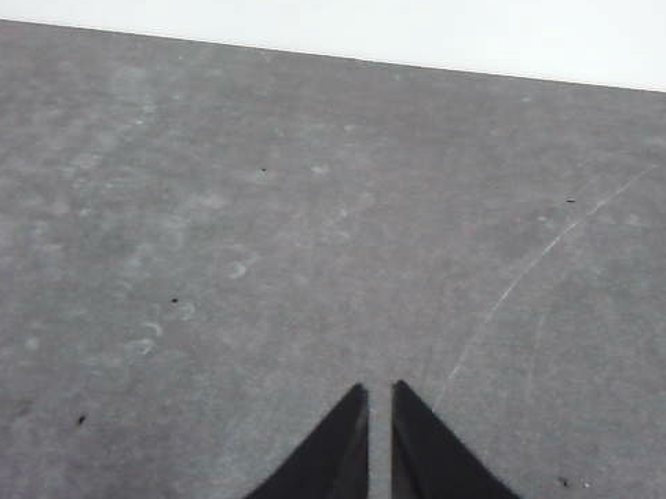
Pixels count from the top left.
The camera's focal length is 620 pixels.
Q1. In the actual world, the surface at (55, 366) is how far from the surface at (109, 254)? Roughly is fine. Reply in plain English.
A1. Just about 9 centimetres.

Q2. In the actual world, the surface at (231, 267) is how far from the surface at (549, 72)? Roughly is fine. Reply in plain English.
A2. Just about 49 centimetres.

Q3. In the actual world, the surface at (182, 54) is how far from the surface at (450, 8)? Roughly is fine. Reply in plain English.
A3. Just about 29 centimetres.

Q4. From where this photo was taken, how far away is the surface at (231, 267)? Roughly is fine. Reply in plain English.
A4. 36 centimetres.

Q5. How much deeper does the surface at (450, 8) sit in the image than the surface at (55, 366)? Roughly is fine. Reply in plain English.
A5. Depth difference is 37 centimetres.

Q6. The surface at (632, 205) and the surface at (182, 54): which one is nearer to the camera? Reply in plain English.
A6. The closer one is the surface at (632, 205).

